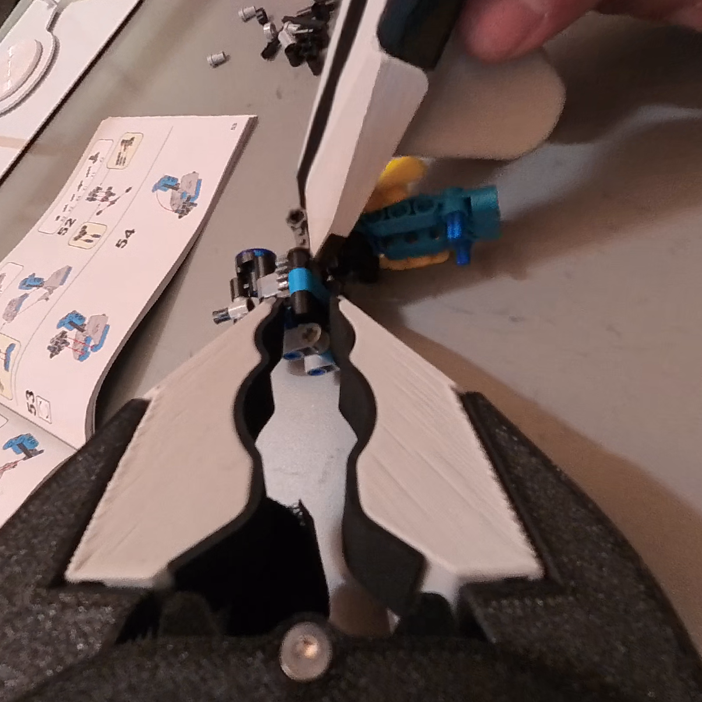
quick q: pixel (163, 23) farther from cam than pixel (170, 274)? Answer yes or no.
Yes.
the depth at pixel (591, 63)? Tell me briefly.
It's roughly 0.179 metres from the lens.
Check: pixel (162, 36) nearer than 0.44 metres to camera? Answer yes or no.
Yes.
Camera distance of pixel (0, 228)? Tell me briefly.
Around 0.293 metres.
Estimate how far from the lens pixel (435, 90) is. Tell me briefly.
It's about 0.119 metres away.
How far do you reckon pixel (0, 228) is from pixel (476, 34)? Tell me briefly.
Approximately 0.321 metres.
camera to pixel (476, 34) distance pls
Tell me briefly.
It's about 0.107 metres away.
